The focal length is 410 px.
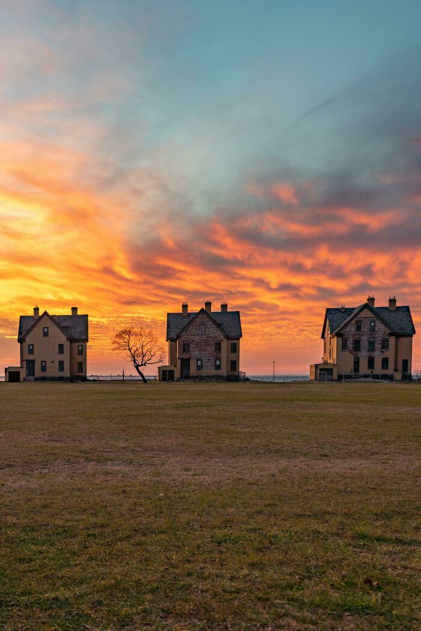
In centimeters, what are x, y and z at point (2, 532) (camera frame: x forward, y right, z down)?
(650, -327, 342)

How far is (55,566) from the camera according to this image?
214 inches

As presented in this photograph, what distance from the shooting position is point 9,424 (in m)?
17.5

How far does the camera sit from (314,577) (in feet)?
16.7

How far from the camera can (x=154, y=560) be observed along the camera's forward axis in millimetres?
5531

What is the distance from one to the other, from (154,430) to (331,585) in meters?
11.7

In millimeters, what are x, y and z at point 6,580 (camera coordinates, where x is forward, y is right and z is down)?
(5090, -2511, 3265)

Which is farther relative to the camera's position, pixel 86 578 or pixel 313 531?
pixel 313 531

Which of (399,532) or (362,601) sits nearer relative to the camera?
(362,601)

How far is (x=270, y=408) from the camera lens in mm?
24219

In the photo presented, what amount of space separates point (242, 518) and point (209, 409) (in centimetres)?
1652

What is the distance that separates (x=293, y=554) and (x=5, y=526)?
181 inches

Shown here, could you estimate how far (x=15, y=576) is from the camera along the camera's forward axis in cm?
520

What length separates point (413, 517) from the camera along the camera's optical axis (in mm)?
7055

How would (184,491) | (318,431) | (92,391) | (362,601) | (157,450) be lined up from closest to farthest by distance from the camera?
(362,601)
(184,491)
(157,450)
(318,431)
(92,391)

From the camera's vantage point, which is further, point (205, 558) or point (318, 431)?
point (318, 431)

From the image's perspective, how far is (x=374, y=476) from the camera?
9648mm

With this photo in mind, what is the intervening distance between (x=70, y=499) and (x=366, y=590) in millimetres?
5609

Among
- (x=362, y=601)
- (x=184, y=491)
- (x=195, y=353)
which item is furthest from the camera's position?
(x=195, y=353)

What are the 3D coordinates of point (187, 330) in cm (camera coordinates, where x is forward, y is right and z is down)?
(7175, -391, 255)

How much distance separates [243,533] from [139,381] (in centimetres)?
6713

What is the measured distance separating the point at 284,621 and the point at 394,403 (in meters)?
25.5

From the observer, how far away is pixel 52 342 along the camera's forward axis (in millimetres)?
72438
